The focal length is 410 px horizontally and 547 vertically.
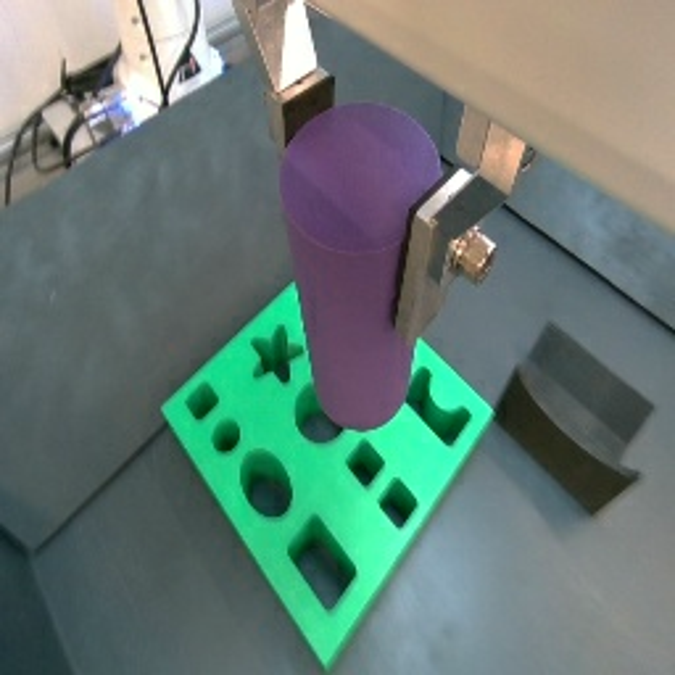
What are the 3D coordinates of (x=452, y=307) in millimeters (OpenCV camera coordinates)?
(152, -31, 511)

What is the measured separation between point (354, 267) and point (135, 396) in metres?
0.36

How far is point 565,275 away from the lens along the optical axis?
21.01 inches

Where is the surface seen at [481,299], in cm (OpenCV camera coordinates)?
(19.0, -3.9, 51.5)

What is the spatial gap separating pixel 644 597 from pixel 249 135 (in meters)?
0.51

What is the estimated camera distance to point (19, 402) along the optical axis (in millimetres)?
351

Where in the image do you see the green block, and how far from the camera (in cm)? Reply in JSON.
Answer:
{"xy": [291, 528], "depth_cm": 34.1}

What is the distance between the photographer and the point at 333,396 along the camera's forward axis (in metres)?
0.18

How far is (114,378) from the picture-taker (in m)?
0.40

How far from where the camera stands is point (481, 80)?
62 mm

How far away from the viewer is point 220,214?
17.49 inches

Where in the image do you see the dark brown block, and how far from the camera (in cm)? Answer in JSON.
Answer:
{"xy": [581, 415], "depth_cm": 44.0}

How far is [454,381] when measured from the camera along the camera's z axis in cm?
40.4

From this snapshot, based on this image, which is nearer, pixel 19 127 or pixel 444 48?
pixel 444 48

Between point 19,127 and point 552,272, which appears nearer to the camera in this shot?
point 552,272

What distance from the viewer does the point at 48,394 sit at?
1.196 ft

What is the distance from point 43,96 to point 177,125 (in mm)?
426

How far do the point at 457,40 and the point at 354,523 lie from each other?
1.041 ft

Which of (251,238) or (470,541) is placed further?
(251,238)
